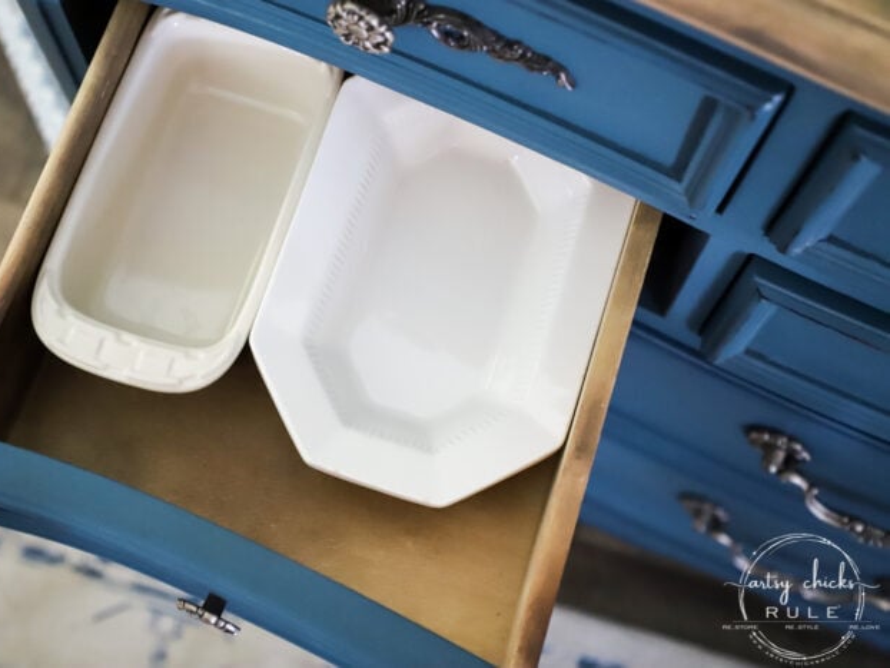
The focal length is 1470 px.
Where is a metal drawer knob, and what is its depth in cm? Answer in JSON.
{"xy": [209, 612], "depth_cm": 88.8}
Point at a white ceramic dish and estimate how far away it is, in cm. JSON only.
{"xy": [435, 301], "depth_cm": 102.9}
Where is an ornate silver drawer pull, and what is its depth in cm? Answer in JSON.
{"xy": [787, 472], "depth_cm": 105.9}
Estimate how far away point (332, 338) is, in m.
1.009
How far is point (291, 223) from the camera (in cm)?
97.7
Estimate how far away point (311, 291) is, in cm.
98.5
